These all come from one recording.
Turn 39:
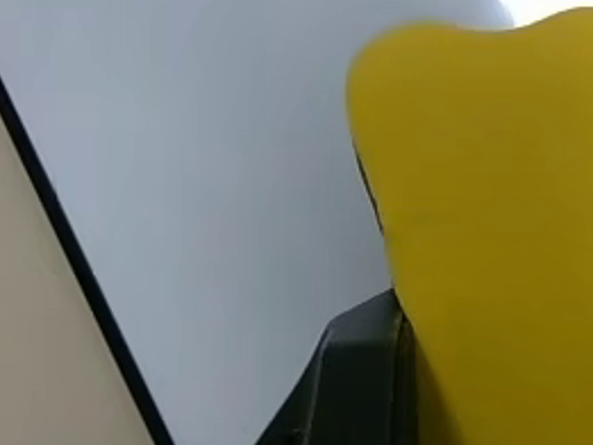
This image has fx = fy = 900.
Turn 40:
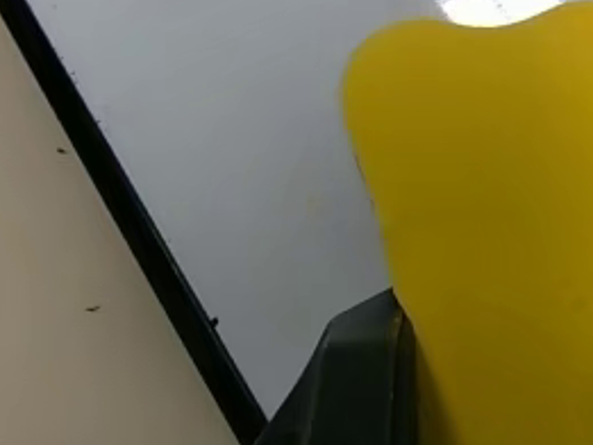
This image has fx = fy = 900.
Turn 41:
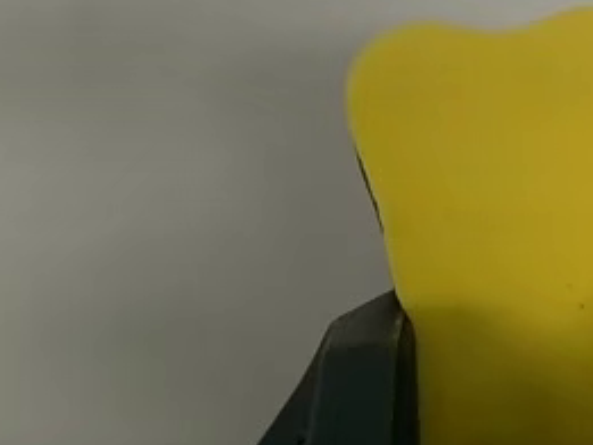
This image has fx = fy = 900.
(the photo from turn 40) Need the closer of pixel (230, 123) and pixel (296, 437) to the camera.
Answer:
Pixel (296, 437).
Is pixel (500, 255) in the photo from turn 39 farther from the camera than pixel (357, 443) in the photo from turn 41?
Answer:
Yes.
